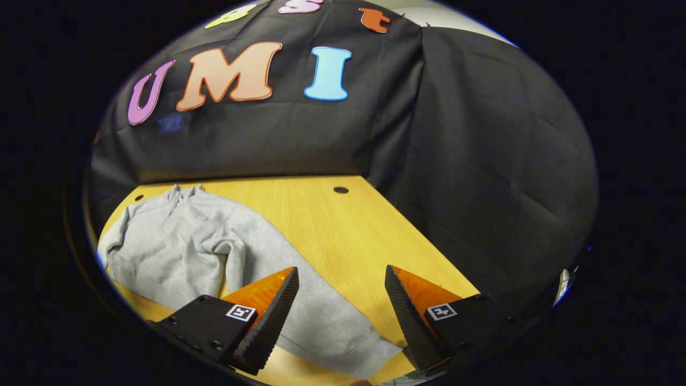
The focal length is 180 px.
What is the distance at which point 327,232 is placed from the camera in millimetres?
402

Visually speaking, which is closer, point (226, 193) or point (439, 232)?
point (226, 193)

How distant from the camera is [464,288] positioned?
25.4cm

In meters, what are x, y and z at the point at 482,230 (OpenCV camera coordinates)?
(0.576, 0.155, 0.529)

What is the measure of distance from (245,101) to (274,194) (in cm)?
40.8

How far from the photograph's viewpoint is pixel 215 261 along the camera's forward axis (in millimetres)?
237

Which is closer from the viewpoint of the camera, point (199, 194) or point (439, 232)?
point (199, 194)

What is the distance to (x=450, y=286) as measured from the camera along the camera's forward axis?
264mm

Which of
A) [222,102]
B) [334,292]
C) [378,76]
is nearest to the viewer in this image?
[334,292]

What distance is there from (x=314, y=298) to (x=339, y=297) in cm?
4.1

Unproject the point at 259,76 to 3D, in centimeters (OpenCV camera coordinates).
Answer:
(-30.2, -49.2, 41.5)

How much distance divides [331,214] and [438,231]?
0.55m

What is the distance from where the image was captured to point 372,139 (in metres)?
0.73

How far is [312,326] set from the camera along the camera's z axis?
180mm

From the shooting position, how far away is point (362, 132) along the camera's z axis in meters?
0.69

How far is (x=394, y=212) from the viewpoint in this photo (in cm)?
53.1

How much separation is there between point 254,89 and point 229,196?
44.0 centimetres

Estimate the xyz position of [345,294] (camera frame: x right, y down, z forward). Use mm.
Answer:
(3, 187, 250)

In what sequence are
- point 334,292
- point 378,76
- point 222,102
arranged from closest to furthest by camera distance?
point 334,292, point 222,102, point 378,76

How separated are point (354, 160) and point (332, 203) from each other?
0.32 meters

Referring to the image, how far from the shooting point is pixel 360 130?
26.98 inches

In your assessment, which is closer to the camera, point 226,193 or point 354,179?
point 226,193

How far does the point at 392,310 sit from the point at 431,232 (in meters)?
0.63
